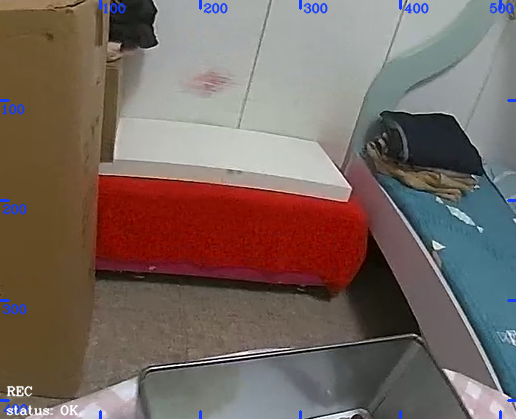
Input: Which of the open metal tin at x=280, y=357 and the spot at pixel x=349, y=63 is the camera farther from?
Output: the spot at pixel x=349, y=63
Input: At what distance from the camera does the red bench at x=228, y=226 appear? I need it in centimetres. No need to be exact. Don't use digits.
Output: one hundred twenty-three centimetres
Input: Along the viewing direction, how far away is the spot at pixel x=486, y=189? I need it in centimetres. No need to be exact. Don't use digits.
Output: one hundred fifty-eight centimetres
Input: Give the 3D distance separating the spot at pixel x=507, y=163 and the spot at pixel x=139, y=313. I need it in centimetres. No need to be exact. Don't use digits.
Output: one hundred fifty-three centimetres
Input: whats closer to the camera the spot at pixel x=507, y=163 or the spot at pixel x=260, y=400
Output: the spot at pixel x=260, y=400
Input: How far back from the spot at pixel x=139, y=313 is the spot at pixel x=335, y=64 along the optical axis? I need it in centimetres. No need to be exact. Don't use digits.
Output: twenty centimetres
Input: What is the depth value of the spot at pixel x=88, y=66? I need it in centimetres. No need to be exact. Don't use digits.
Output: sixty-six centimetres
